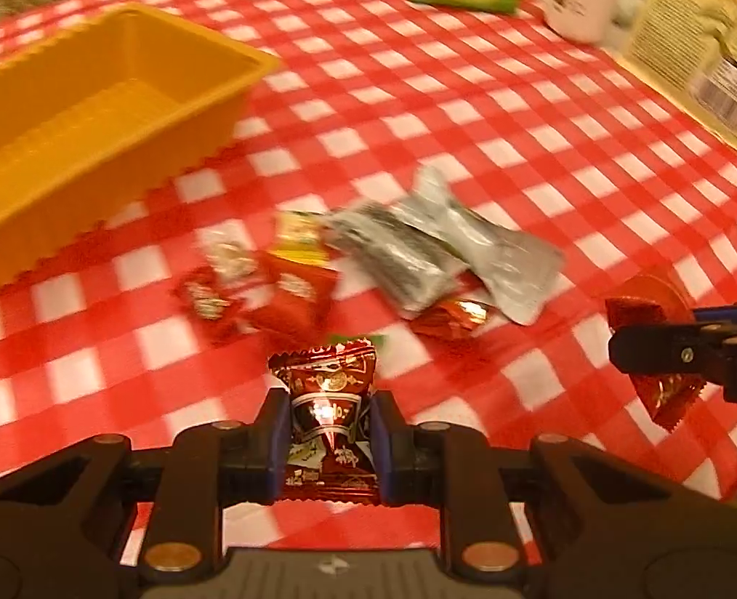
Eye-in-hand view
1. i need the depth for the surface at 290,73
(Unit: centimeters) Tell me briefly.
The z-distance from the camera to the surface at 290,73 is 45.3cm.
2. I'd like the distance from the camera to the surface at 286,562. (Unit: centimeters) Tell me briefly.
In camera coordinates, the surface at 286,562 has a depth of 6.2cm.
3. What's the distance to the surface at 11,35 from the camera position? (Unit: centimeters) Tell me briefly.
From the lens, the surface at 11,35 is about 50.5cm away.
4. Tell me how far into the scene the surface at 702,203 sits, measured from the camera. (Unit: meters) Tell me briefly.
The distance from the camera to the surface at 702,203 is 0.395m.
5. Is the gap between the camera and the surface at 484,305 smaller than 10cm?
No.
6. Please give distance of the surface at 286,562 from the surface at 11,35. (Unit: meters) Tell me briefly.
As the crow flies, the surface at 286,562 to the surface at 11,35 is 0.710m.
